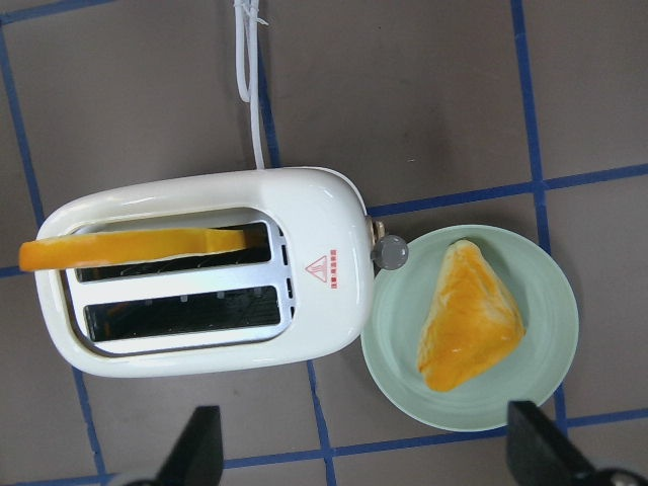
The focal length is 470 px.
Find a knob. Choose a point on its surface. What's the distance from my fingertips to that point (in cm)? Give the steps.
Where the fingertips would meet: pixel (361, 415), depth: about 16.0 cm
Knob: pixel (391, 251), depth: about 31.8 cm
Forward = object depth - fingertip depth = 31.8 - 16.0 = 15.8 cm
Right of the fingertips: about 3.1 cm
Down from the fingertips: about -5.2 cm
Distance = sqrt(forward^2 + right^2 + down^2) = sqrt(15.8^2 + 3.1^2 + (-5.2)^2) = 16.9 cm
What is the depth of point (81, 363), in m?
0.313
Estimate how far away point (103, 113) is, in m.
0.449
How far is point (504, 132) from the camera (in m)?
0.433
